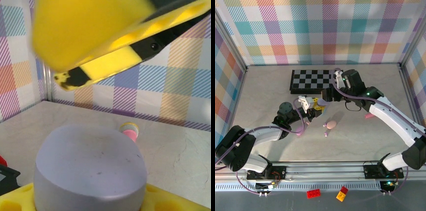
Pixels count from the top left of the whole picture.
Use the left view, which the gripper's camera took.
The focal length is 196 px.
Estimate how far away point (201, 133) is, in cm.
56.4
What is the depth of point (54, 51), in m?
0.065
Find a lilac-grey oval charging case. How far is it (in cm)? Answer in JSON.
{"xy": [90, 174], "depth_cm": 5.7}
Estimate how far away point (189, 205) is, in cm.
6.4
